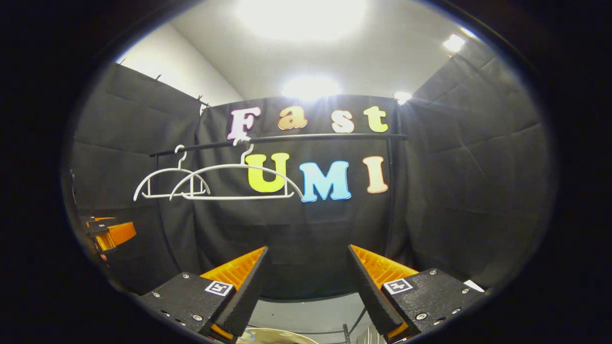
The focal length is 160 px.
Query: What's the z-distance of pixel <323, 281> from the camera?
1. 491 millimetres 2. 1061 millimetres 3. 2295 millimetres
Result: 2.
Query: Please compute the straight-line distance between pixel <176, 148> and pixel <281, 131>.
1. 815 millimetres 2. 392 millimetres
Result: 1.
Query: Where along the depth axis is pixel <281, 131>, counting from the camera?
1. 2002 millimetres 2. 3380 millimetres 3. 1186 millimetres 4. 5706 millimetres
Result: 3.
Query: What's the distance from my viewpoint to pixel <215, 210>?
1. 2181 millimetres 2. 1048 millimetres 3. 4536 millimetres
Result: 2.
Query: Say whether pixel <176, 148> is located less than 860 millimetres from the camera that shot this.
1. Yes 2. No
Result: 1.
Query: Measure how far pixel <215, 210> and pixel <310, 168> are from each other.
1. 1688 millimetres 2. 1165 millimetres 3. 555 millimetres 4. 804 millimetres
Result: 4.
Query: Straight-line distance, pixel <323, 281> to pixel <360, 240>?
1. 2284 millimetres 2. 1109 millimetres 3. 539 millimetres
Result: 3.
